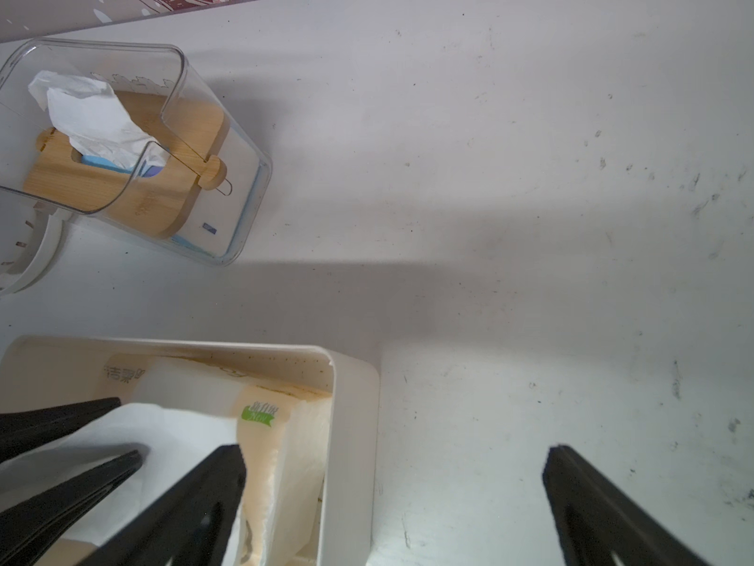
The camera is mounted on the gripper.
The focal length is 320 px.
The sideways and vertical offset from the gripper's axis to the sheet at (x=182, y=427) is 104 millimeters to the left and 43 millimeters down.
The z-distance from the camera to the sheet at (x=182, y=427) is 156 millimeters.
